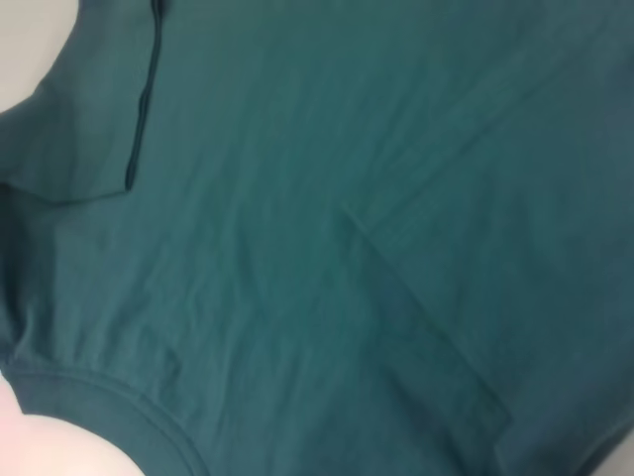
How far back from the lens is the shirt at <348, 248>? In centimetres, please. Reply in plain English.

The estimated depth of the shirt at <348, 248> from the camera is 26.7 cm.

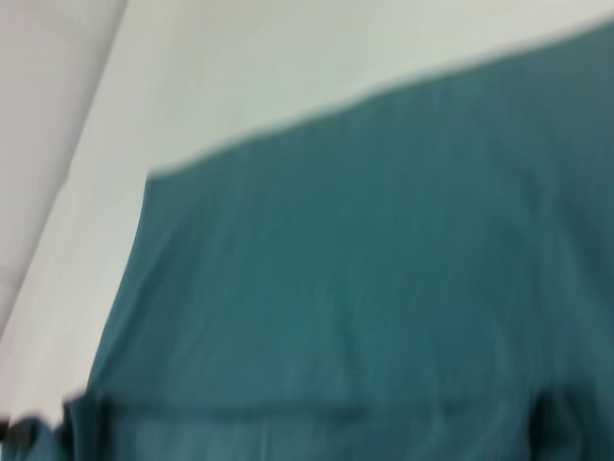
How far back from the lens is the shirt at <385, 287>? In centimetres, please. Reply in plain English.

The estimated depth of the shirt at <385, 287> from the camera is 36.8 cm.

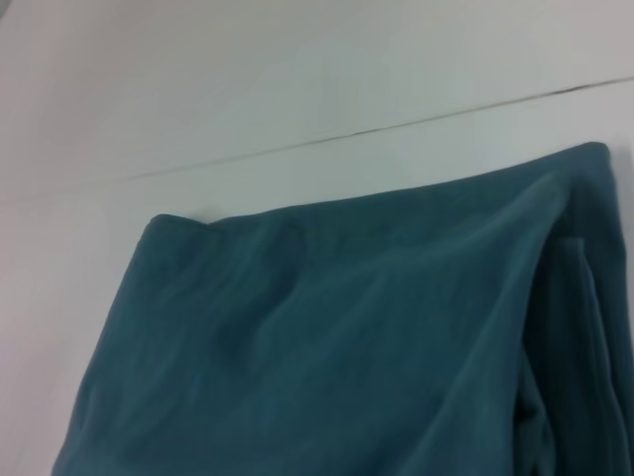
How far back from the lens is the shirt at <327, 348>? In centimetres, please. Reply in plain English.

The estimated depth of the shirt at <327, 348> from the camera is 27.9 cm.

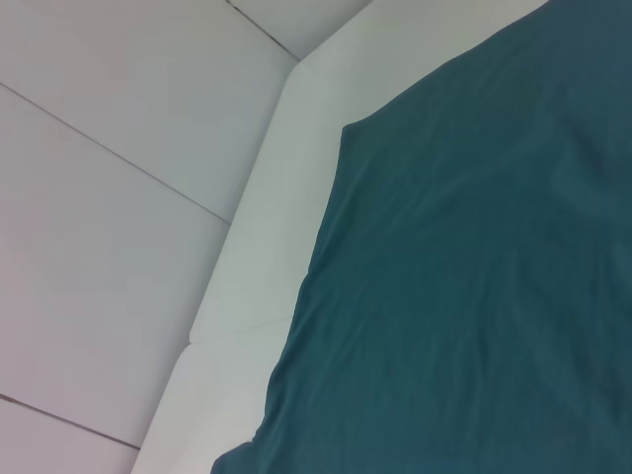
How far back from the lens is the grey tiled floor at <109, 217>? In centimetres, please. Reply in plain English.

The estimated depth of the grey tiled floor at <109, 217> from the camera is 90.3 cm.

